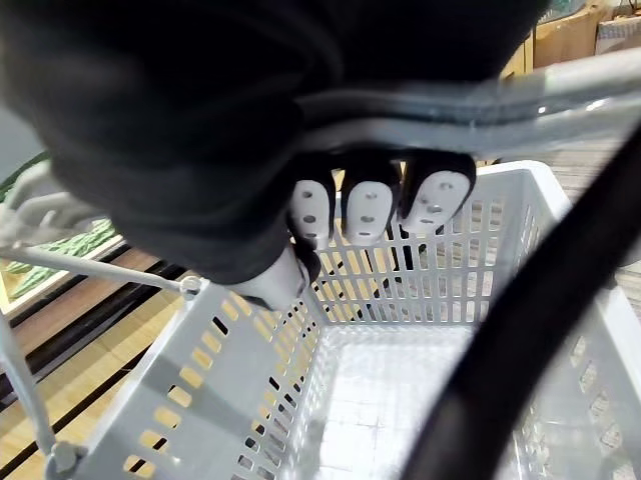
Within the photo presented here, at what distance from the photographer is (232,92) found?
48 millimetres

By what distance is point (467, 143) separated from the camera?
0.233 feet

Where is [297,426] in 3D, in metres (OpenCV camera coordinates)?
(-0.015, 0.183, 0.317)

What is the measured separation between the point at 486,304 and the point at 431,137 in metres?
0.29

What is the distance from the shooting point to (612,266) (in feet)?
0.22

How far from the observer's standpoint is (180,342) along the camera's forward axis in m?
0.21

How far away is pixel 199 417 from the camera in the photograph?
0.702 feet

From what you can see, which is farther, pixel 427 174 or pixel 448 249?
pixel 448 249

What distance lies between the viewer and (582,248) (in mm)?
70

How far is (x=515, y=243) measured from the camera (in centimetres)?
24.6

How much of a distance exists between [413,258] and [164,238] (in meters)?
0.26

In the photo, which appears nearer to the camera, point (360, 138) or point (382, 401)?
point (360, 138)

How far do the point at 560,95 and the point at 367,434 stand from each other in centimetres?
31.2

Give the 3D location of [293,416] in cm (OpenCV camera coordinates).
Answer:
(-1.9, 17.1, 31.4)

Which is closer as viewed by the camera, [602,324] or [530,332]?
[530,332]

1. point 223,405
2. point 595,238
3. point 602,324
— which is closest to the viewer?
point 595,238

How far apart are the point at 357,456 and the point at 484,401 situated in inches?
9.32

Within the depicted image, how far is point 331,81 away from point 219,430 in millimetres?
250

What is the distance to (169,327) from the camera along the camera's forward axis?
0.21 metres

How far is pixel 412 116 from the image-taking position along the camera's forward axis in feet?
0.22

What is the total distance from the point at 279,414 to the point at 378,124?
29.8 centimetres

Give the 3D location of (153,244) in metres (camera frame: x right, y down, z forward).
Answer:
(-0.037, -0.002, 0.070)

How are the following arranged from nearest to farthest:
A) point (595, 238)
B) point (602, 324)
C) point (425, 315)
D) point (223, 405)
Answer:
point (595, 238) → point (602, 324) → point (223, 405) → point (425, 315)
